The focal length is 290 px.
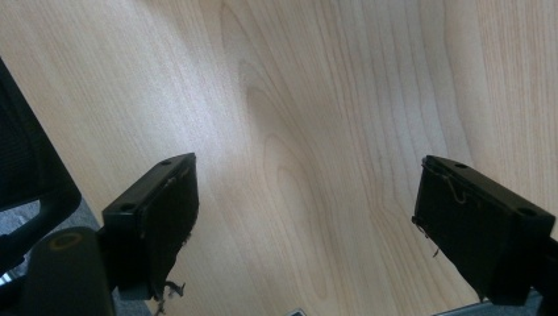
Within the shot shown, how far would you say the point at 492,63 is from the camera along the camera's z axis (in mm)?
163

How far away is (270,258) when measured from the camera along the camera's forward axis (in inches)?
7.71

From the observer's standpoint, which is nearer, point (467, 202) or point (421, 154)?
point (467, 202)

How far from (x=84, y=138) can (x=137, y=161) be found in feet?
0.108

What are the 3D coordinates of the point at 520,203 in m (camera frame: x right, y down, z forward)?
(0.057, 0.011, 0.067)

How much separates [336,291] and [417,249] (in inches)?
2.54

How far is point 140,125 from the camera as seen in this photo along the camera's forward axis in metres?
0.169

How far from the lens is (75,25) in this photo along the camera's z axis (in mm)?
153

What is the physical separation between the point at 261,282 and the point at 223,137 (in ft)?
0.348

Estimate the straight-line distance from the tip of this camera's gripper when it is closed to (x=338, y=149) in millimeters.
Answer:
70

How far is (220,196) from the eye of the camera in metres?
0.183

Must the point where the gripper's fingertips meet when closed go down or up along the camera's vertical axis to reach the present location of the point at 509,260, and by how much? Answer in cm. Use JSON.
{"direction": "down", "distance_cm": 1.7}

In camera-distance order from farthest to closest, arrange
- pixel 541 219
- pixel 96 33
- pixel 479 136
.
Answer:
1. pixel 479 136
2. pixel 96 33
3. pixel 541 219

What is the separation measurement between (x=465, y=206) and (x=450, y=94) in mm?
115

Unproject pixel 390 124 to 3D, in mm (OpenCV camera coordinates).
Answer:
(67, -20, 172)

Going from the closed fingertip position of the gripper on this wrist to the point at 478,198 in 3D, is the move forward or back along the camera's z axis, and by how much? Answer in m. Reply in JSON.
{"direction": "back", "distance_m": 0.040}

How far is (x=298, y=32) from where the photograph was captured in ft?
0.515

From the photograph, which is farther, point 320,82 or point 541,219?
point 320,82

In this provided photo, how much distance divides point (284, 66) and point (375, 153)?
76mm

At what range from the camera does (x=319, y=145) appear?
175 mm

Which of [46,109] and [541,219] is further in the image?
[46,109]

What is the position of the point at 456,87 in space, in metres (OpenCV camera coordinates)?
(0.104, -0.041, 0.167)

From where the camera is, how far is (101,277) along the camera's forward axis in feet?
0.172

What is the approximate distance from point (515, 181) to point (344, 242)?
0.386ft

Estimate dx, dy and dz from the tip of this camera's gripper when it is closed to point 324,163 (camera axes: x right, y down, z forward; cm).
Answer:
(2.0, -0.3, 6.6)

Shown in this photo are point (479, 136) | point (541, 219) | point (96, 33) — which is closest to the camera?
point (541, 219)

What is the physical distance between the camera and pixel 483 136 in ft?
0.575
